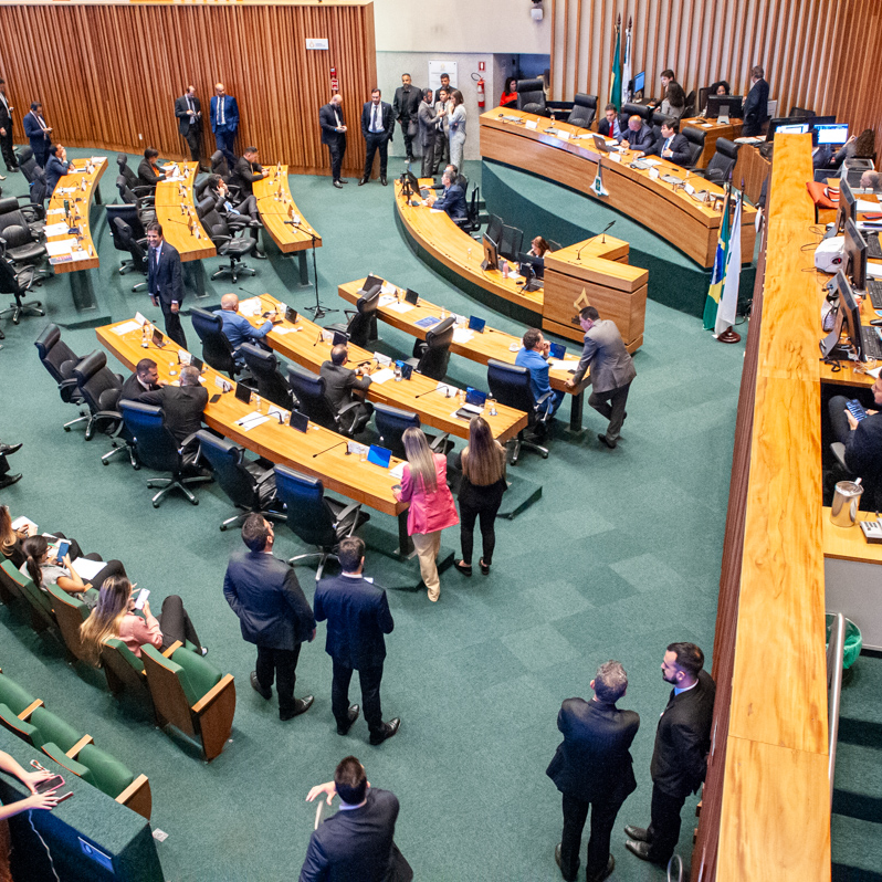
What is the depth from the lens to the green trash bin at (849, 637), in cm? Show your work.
Edge pixels: (845, 617), (846, 669)
Physical size across the view: about 24.6 cm
Apparent size = sqrt((846 - 845)^2 + (669 - 617)^2) = 52 px
Focal length: about 920 px
Depth = focal length * physical size / apparent size = 920 * 24.6 / 52 = 435.2 cm
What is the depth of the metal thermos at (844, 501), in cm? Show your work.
Edge pixels: (850, 481), (842, 527)
Physical size across the view: about 22.9 cm
Apparent size = sqrt((850 - 842)^2 + (527 - 481)^2) = 47 px
Depth = focal length * physical size / apparent size = 920 * 22.9 / 47 = 448.3 cm
